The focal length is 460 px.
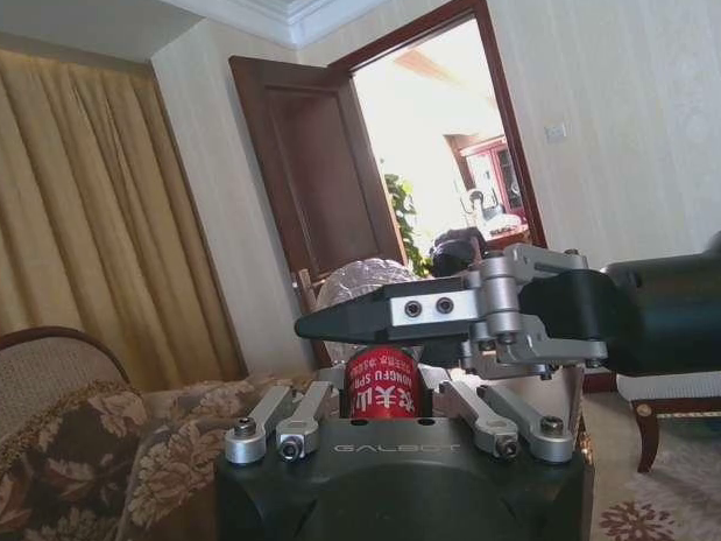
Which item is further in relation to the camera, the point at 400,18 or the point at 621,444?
the point at 400,18

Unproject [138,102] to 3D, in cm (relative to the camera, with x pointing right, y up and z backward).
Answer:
(-131.2, 99.3, -268.8)

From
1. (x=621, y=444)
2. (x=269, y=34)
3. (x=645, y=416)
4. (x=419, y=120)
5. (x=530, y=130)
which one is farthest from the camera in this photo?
(x=419, y=120)

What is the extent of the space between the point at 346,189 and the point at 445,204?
918mm

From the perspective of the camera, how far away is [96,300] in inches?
88.38

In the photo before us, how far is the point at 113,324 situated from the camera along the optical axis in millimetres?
2291

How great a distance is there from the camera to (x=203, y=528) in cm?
52.0

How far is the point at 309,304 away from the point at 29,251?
1281 millimetres

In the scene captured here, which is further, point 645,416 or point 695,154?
point 695,154

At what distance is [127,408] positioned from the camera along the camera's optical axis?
1.424 meters

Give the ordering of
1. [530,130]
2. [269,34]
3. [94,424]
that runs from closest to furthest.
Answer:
[94,424] → [530,130] → [269,34]

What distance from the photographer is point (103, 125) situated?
2.479 m

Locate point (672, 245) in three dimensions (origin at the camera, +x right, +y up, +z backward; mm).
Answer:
(1370, 110, -2003)

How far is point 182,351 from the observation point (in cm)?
259.8

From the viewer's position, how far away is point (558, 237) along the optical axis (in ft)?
7.295

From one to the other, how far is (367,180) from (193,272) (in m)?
1.180

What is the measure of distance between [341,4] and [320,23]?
0.164 m

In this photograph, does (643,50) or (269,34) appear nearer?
(643,50)

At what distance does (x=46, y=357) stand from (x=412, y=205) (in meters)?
2.161

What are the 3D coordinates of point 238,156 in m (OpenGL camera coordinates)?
(-0.582, 0.540, -2.181)

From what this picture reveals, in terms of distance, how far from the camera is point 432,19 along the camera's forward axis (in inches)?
91.22

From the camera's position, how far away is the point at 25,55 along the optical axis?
2.207 meters

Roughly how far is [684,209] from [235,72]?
6.704 ft
